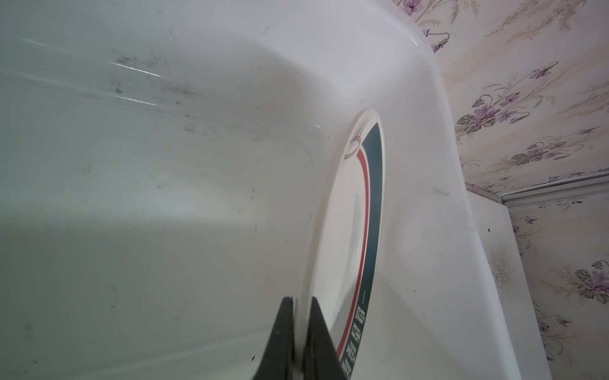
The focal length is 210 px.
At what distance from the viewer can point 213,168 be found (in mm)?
215

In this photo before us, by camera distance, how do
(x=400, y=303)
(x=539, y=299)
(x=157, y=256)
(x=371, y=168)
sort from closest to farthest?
(x=371, y=168) < (x=157, y=256) < (x=400, y=303) < (x=539, y=299)

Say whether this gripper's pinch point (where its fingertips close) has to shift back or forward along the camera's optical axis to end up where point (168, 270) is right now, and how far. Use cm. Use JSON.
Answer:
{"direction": "forward", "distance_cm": 8.2}

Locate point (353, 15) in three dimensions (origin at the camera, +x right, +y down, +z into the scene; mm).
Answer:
(44, -132, 175)

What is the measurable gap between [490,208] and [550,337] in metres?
0.346

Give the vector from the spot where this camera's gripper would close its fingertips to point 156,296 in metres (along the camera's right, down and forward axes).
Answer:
(-0.114, 0.031, 0.074)

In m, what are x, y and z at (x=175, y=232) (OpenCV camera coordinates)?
(-0.109, 0.037, 0.186)

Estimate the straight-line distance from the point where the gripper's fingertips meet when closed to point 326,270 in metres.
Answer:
0.038

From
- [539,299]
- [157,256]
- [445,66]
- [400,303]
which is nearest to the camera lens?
[157,256]

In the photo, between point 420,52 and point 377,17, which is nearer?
point 377,17

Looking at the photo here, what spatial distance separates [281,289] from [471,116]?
383 mm

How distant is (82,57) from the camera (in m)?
0.179

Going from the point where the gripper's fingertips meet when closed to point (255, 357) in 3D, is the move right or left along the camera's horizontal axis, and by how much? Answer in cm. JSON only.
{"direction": "left", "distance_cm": 4.0}

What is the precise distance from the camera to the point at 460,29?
23.1 cm

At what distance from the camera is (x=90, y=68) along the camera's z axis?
0.597 feet

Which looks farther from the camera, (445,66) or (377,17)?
(445,66)

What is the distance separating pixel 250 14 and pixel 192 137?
0.116m

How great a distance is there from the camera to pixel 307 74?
22.3 centimetres

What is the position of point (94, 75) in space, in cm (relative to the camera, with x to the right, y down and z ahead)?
(-17.8, -9.1, 18.3)

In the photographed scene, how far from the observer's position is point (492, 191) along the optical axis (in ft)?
1.990

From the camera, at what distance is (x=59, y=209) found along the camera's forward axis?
156mm

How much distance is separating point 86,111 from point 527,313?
2.737 ft

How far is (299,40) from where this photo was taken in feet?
0.623

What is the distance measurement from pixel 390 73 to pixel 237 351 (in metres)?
0.285

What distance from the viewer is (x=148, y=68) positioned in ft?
0.657

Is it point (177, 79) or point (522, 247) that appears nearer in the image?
point (177, 79)

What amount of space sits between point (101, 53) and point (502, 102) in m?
0.495
